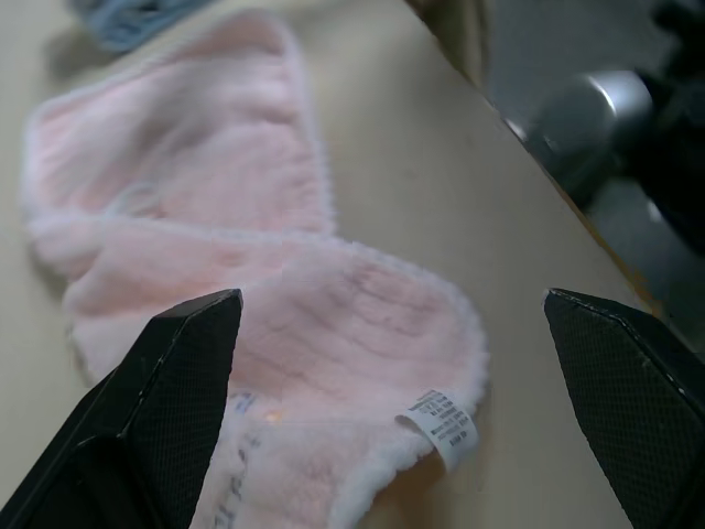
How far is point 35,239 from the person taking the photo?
0.27 meters

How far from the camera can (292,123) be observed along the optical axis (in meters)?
0.28

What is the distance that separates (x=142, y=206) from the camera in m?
0.27

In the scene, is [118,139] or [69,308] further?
[118,139]

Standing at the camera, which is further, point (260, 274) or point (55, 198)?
point (55, 198)

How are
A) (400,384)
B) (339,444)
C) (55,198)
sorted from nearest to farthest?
1. (339,444)
2. (400,384)
3. (55,198)

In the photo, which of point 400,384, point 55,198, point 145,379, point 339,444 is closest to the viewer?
point 145,379

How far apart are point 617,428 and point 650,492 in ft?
0.04

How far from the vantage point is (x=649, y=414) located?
0.07 metres

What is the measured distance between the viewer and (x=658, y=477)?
2.45 inches

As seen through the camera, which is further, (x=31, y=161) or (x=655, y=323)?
(x=31, y=161)

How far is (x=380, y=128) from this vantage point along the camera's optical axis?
25.8cm

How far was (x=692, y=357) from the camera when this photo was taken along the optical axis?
65 mm

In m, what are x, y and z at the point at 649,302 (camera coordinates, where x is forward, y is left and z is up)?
(0.167, -0.116, -0.014)

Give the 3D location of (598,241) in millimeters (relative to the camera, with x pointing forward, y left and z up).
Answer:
(186, -106, 10)

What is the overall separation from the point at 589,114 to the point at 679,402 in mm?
380

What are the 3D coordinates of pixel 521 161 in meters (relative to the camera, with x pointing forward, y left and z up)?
(0.218, -0.085, 0.052)

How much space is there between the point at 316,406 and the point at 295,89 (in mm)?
217

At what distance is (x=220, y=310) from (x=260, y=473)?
0.06 m

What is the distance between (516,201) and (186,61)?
0.985 feet

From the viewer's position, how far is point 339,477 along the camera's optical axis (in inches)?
4.65

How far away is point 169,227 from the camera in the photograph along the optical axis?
9.67 inches

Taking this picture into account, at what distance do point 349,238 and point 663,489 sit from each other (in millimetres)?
170
